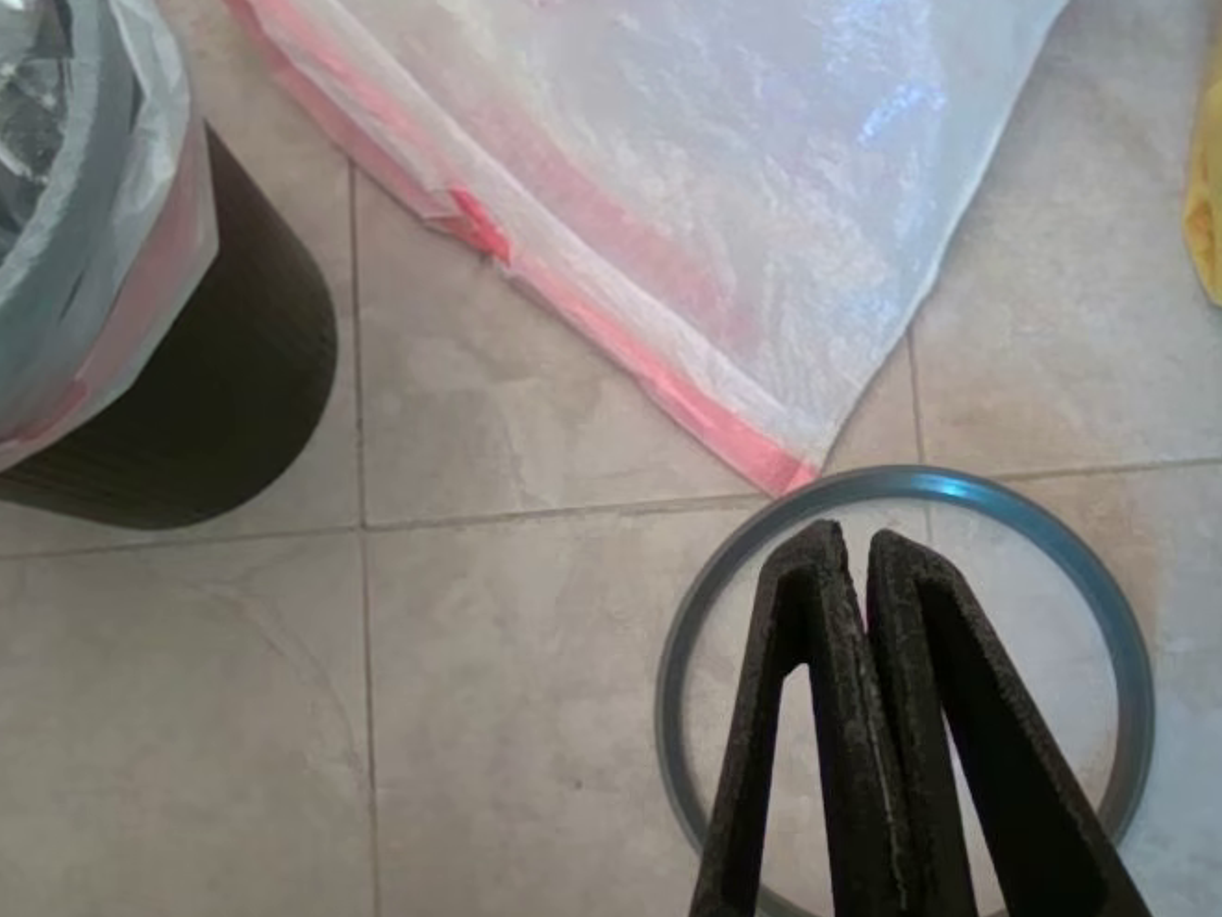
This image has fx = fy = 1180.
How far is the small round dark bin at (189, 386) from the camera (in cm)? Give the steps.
Actual span ≈ 17.4 cm
Endpoints: (95, 522), (295, 236)
Span in pixels = √((295 - 95)² + (522 - 236)²) = 349 px
Distance = focal length × actual span / span in pixels = 1180 × 17.4 / 349 = 58.8 cm
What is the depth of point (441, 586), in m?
0.635
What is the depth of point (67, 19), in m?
0.406
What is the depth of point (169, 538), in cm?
64.0
